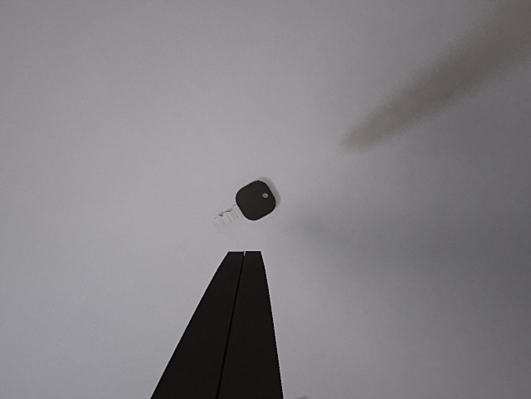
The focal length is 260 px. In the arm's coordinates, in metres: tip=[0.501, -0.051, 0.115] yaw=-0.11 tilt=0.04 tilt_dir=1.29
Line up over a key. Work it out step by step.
Key: pixel (249, 204)
Spot straight below the gripper: (252, 215)
Gap right in the image ≈ -0.002 m
Gap up in the image ≈ 0.007 m
Image right, in the arm's axes = (cos(yaw), sin(yaw)) = (cos(-0.11), sin(-0.11)) = (0.994, -0.110)
Image up, in the arm's axes = (-sin(yaw), cos(yaw)) = (0.110, 0.994)
Move = gap right · image right + gap up · image up = -0.002 · (0.994, -0.110) + 0.007 · (0.110, 0.994) = (-0.001, 0.007) m
New position = tip + move = (0.501, -0.051) + (-0.001, 0.007) = (0.500, -0.044) m
Length of the move = √((-0.001)² + 0.007²) = 0.007 m
Lined up before the move (within 0.02 m)? 0.007 < 0.02, so yes
